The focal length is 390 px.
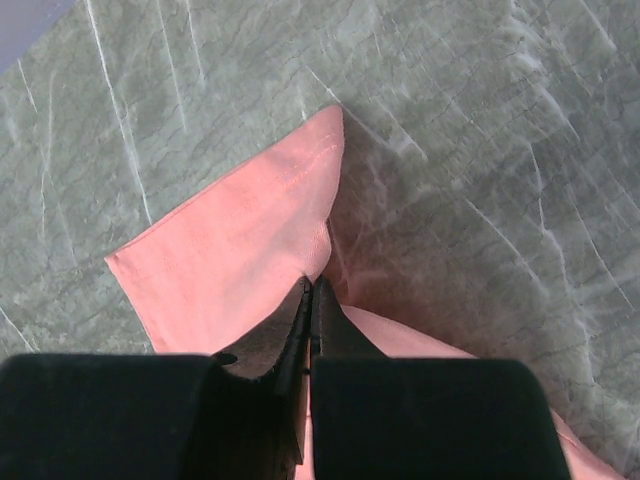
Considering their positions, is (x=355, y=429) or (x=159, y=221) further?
(x=159, y=221)

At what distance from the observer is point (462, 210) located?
6.88 inches

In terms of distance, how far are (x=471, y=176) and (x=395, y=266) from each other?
0.181ft

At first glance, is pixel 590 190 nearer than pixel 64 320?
Yes

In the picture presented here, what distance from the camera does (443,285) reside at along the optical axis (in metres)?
0.188

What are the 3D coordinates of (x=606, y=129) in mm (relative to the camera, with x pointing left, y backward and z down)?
(-106, -149, -42)

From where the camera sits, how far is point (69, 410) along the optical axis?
3.1cm

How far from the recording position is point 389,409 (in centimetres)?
3.1

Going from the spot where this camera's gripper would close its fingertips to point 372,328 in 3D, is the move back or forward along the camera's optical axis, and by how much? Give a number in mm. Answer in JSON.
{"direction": "forward", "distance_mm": 42}

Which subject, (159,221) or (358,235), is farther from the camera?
(159,221)

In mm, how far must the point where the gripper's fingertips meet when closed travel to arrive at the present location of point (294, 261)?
55

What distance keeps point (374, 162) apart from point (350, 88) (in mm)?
35

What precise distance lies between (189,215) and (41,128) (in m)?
0.117

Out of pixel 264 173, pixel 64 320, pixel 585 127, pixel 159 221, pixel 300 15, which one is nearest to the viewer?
pixel 585 127

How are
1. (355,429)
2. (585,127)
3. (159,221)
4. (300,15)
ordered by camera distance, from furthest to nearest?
(159,221), (300,15), (585,127), (355,429)

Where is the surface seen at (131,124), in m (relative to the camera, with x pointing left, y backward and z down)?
(0.111, -0.220, -0.064)

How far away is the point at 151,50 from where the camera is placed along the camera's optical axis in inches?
7.97

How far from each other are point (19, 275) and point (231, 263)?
0.634 ft

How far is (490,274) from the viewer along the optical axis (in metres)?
0.179

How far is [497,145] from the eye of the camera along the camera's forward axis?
0.533 ft

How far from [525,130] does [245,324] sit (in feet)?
0.574

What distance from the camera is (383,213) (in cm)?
18.7

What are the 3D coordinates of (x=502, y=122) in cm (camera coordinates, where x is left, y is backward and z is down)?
(-7.1, -15.9, -4.7)

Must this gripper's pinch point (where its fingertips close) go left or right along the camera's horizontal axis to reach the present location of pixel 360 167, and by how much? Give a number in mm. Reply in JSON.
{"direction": "right", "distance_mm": 20}

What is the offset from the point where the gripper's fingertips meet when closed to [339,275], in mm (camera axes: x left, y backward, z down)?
(-11, -55, 1)

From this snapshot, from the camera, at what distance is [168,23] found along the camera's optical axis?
7.68 inches

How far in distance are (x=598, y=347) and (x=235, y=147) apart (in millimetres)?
195
